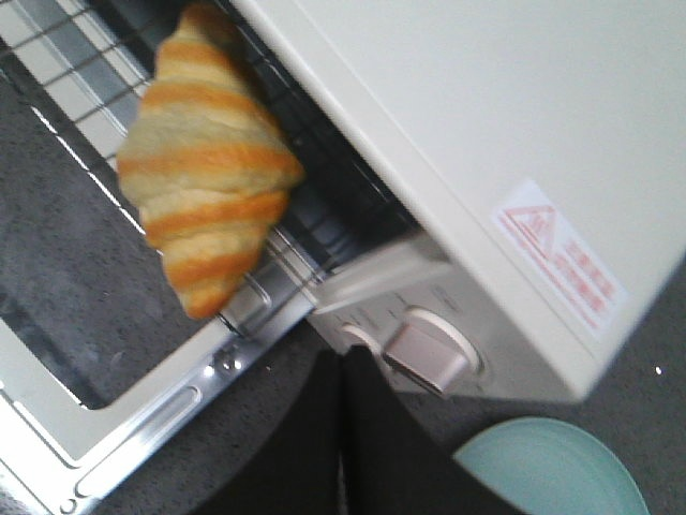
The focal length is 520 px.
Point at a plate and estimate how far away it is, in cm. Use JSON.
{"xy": [541, 464], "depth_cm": 38.5}
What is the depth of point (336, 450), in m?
0.08
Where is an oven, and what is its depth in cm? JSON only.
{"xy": [479, 230], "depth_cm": 16.5}
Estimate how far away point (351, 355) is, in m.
0.11
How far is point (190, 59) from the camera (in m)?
0.24
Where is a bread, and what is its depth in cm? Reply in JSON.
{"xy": [208, 168], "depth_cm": 22.2}
